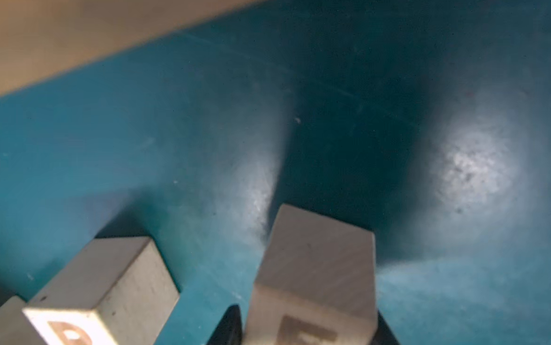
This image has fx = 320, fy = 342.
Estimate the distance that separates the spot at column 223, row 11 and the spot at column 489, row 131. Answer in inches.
about 2.8 inches

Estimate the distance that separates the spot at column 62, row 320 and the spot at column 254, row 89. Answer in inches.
about 3.6 inches

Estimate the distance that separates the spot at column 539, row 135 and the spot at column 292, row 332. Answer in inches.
about 2.9 inches

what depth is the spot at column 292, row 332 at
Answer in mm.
about 78 millimeters

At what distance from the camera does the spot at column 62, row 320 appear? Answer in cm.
about 10.5 centimeters

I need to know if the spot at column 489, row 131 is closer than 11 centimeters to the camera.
yep

